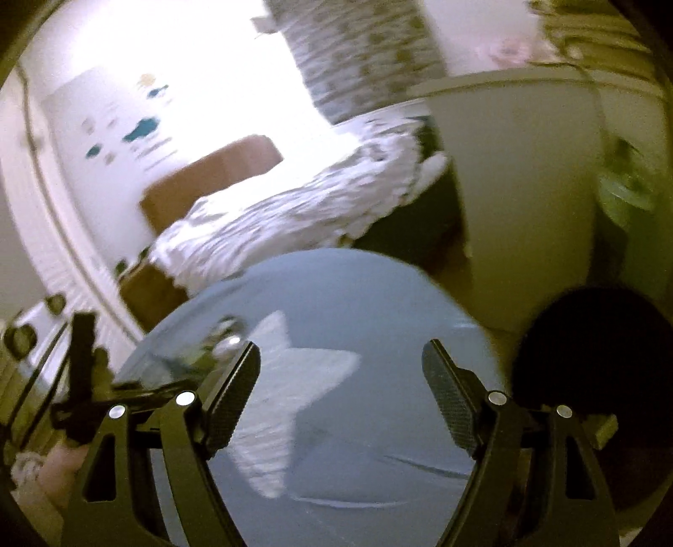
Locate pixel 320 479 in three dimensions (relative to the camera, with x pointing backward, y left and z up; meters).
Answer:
(-0.134, 0.011, -0.132)

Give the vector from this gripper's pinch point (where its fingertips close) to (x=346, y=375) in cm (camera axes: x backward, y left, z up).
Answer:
(-7.8, -0.6, -4.4)

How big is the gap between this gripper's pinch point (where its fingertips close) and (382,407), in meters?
0.075

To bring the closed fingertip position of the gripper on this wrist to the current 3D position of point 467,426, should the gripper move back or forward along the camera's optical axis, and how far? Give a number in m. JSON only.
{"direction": "back", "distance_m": 0.067}

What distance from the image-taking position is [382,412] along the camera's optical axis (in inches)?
6.52

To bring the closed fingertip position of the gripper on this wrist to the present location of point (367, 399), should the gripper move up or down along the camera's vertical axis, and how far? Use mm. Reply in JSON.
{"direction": "down", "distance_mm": 54}

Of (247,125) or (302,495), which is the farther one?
(247,125)

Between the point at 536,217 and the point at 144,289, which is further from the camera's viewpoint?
the point at 144,289

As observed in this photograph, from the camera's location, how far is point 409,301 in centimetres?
25.0

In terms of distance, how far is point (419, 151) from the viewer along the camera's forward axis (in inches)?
43.16

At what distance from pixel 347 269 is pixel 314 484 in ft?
0.847

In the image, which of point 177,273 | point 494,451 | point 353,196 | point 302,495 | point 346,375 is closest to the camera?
point 494,451

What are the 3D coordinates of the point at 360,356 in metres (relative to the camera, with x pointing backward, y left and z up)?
(-0.219, -0.020, -0.068)

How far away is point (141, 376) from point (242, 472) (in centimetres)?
29.7

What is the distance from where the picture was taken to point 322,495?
123mm

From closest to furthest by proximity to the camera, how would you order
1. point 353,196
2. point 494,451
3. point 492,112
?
point 494,451 < point 492,112 < point 353,196

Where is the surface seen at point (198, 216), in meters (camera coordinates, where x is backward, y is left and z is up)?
(-1.898, 1.163, 0.517)

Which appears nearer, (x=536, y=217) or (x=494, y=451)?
(x=494, y=451)

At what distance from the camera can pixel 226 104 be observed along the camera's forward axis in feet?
6.802

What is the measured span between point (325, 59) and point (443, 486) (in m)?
2.348

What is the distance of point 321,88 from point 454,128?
1.850 m

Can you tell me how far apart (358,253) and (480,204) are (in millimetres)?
396

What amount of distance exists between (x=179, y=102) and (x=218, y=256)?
82.18 inches

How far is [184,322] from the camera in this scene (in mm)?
413

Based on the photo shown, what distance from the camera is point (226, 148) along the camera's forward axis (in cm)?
218.5

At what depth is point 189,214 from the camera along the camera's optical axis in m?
2.009

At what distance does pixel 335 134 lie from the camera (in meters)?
2.004
